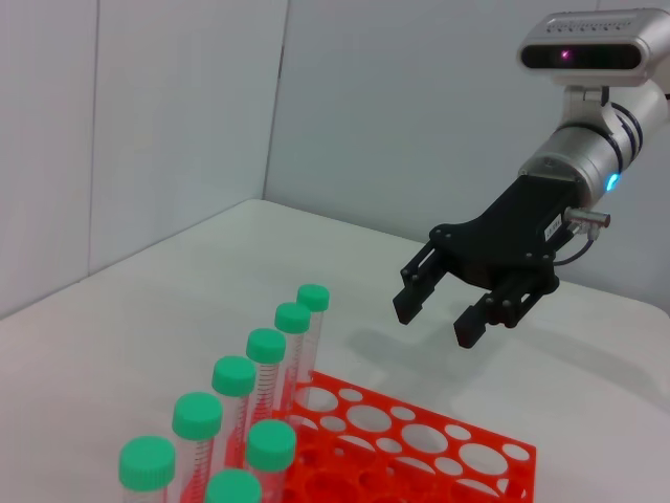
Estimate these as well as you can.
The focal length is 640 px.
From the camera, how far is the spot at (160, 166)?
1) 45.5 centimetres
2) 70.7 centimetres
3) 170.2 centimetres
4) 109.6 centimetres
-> 2) 70.7 centimetres
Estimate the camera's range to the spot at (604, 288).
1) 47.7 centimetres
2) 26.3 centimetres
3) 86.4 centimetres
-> 3) 86.4 centimetres
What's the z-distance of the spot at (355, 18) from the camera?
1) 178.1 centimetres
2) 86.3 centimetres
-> 2) 86.3 centimetres
